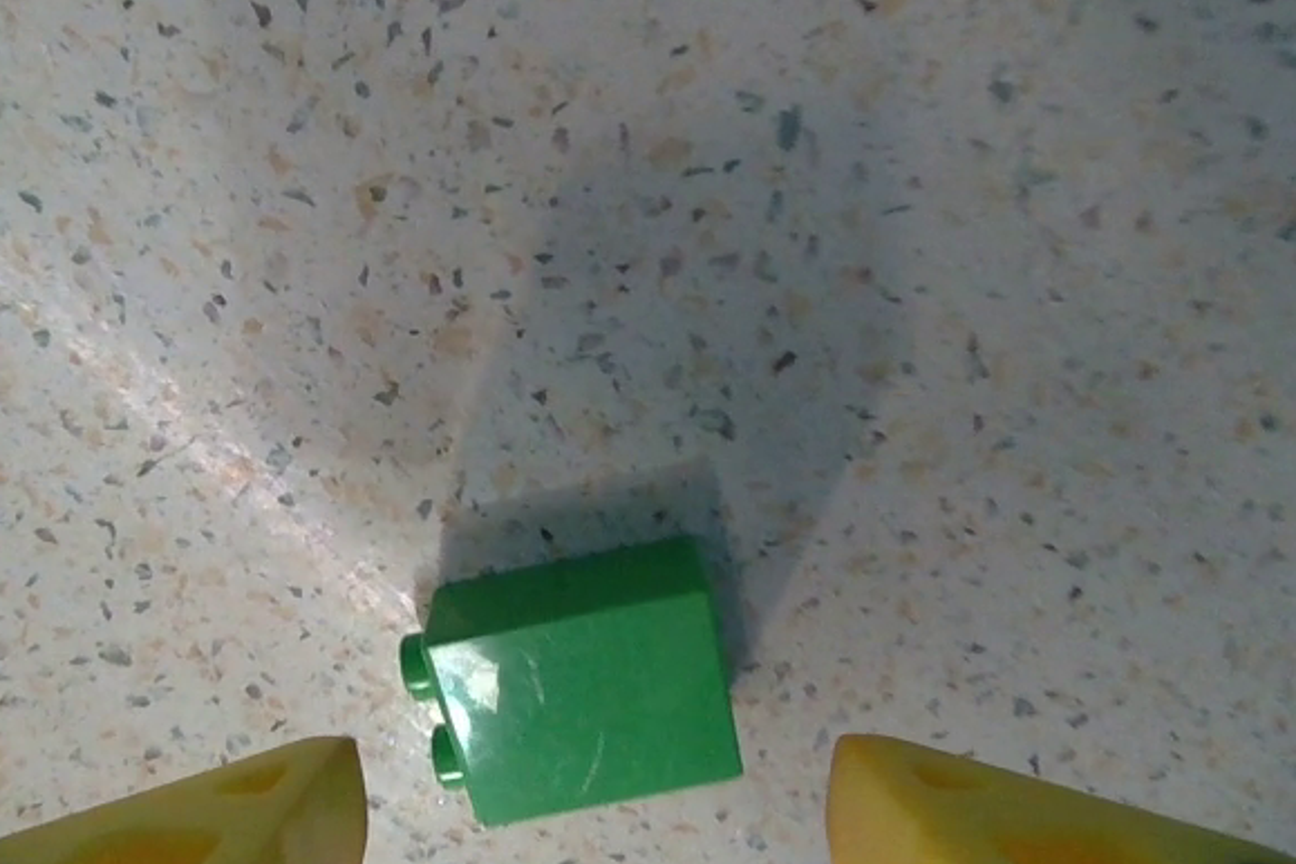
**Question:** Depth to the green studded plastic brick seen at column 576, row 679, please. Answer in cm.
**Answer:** Its depth is about 11.5 cm.

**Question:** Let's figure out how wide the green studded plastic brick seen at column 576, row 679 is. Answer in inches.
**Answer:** About 1.5 in, judging by the image.

